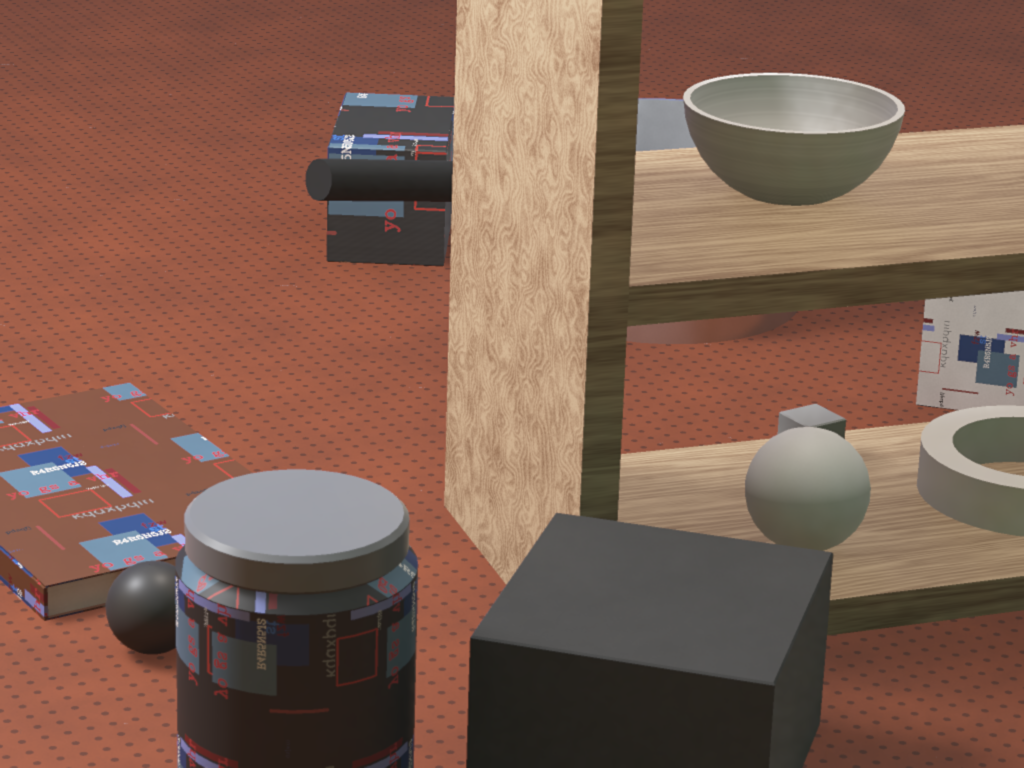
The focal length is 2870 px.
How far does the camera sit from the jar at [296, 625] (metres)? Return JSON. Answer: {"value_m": 1.00}
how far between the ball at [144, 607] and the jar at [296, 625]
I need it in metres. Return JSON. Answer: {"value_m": 0.22}
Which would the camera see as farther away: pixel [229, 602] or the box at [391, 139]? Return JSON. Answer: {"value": "box at [391, 139]"}
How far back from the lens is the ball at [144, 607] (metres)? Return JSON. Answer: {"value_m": 1.20}
